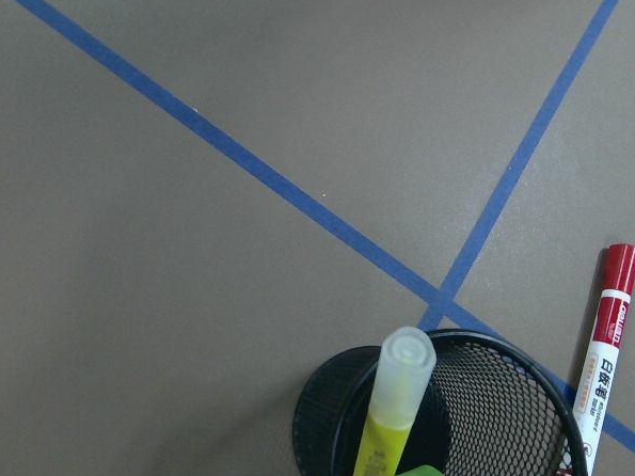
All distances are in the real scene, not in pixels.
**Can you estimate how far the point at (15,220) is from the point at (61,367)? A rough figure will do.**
0.07 m

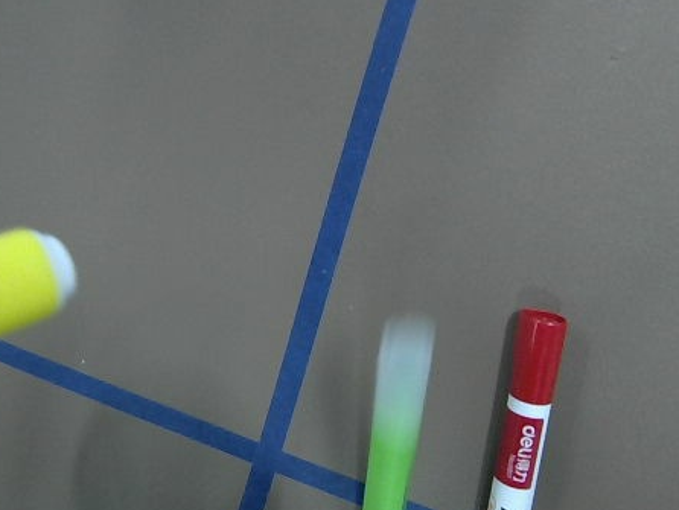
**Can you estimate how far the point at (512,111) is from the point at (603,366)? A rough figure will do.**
0.10 m

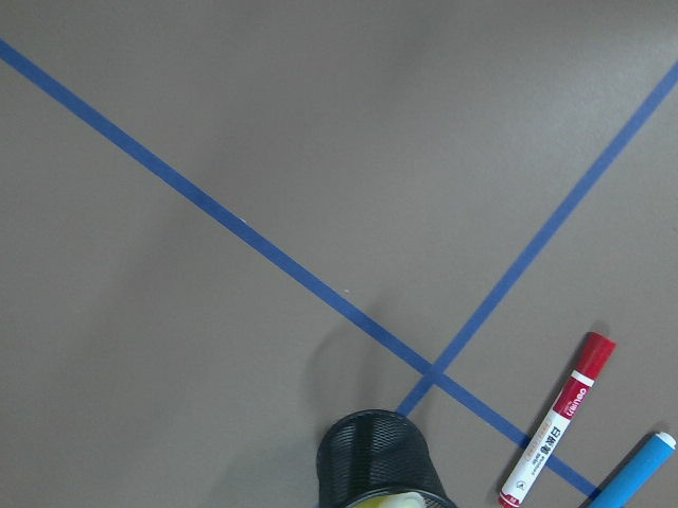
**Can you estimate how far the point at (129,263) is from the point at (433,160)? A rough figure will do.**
0.21 m

